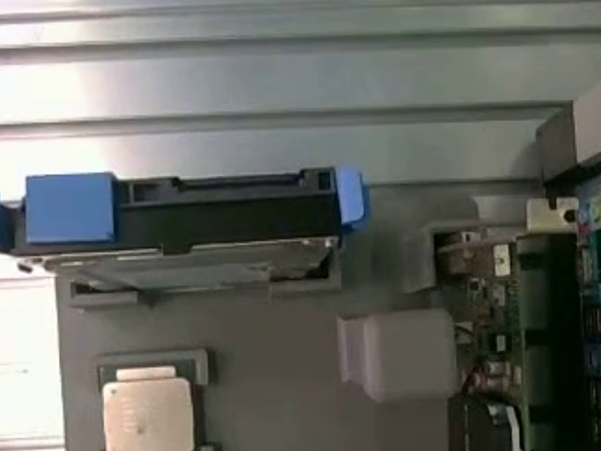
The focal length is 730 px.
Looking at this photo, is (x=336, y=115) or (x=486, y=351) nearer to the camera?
(x=486, y=351)

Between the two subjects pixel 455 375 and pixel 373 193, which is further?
pixel 373 193

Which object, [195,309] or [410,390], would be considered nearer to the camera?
[410,390]

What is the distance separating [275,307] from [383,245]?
6.4 cm

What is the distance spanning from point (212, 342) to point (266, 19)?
0.564 feet

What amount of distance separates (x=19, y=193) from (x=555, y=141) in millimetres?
269

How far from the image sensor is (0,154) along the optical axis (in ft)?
1.244

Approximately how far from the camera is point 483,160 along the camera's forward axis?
39.2 centimetres

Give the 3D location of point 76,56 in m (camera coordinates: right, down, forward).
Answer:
(-0.117, -0.087, 0.390)

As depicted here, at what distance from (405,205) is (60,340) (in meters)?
0.189

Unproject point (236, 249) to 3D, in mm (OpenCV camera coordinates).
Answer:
(-20, 8, 227)

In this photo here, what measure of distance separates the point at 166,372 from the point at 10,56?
0.608ft

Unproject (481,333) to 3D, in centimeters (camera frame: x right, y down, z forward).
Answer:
(8.0, 4.8, 32.1)

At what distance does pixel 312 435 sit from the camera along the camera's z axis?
358 millimetres

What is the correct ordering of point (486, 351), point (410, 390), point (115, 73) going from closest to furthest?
1. point (410, 390)
2. point (486, 351)
3. point (115, 73)

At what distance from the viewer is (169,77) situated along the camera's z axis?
39.1cm

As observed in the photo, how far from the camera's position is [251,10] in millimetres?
399

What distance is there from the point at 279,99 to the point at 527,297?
0.544 ft

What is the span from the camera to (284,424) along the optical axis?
358 millimetres

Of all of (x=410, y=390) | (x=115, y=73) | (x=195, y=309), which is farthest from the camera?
(x=115, y=73)

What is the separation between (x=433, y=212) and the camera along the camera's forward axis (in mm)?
385

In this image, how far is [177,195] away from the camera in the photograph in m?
0.224

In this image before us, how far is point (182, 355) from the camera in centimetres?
35.0
